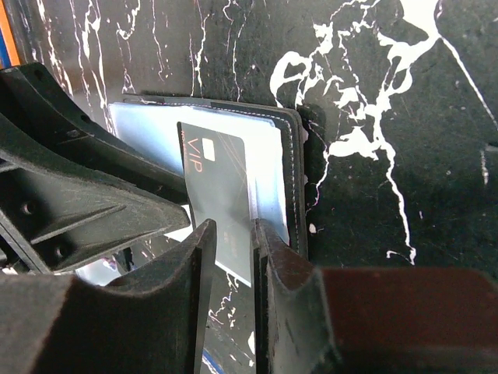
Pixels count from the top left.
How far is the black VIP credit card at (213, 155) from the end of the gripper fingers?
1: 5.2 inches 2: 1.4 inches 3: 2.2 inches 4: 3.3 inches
2: 1.4 inches
